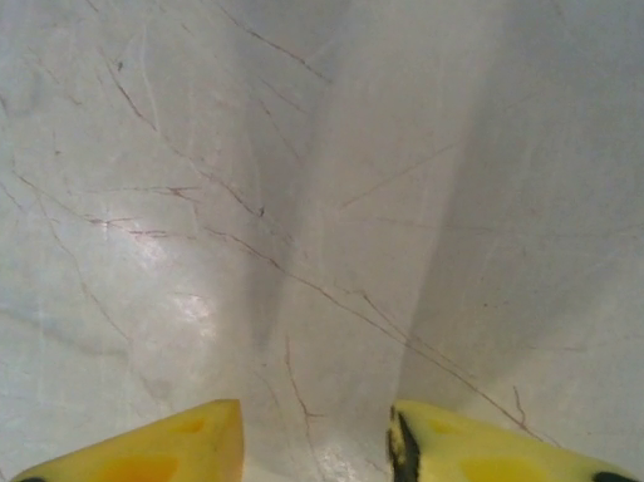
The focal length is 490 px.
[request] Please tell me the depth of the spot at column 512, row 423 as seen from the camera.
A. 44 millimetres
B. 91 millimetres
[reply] B
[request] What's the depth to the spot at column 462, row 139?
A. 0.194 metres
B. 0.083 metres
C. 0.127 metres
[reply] B
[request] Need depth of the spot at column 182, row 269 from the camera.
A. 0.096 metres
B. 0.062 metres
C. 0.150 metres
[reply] A
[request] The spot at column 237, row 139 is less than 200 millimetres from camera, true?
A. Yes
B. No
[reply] A
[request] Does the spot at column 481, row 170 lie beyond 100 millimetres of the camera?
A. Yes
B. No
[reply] B
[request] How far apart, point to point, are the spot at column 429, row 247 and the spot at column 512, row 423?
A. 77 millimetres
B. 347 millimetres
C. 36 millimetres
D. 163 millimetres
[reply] C
